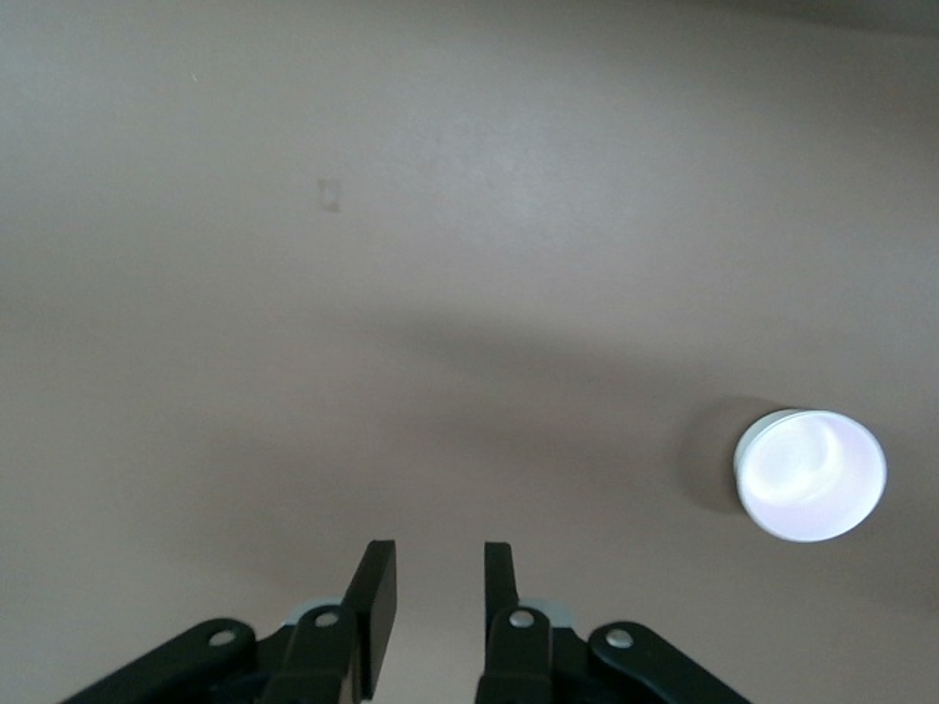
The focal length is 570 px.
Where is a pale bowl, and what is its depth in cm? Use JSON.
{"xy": [809, 475], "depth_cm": 53.5}
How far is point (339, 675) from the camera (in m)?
0.091
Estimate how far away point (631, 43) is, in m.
0.481
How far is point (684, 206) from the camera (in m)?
0.504
